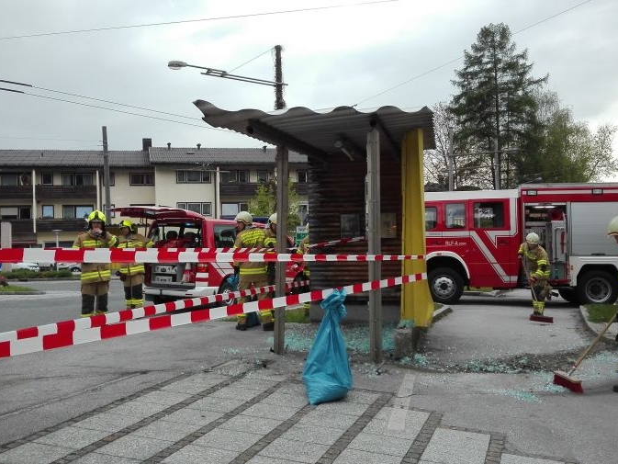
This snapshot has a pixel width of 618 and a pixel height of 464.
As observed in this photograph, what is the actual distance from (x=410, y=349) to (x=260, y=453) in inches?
130

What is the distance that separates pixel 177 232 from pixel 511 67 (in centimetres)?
3454

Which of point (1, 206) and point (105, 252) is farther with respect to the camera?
point (1, 206)

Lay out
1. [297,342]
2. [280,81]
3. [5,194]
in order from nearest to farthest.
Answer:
[297,342] < [280,81] < [5,194]

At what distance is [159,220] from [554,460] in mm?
9507

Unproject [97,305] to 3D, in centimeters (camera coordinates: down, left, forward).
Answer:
(102, 295, 822)

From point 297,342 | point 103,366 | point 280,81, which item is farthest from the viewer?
point 280,81

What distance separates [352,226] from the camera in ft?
31.4

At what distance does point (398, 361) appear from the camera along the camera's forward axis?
6568 mm

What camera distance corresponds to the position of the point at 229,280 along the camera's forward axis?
1163 centimetres

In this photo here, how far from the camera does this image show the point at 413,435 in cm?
420

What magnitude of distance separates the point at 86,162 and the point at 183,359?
155 feet

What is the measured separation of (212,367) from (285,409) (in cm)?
164

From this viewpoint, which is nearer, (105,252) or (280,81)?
(105,252)

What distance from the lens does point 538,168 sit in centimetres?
4062

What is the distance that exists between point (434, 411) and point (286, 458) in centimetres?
162

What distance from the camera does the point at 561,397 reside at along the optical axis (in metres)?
5.47

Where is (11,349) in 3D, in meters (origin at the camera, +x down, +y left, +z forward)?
(0.60, 1.51, 2.97)

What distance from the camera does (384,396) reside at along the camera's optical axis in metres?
5.21

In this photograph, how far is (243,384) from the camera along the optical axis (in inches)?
215

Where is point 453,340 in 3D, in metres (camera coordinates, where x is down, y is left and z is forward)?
(1.48, -1.97, 8.29)

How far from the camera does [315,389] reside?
4931 millimetres

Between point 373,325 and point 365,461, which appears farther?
point 373,325
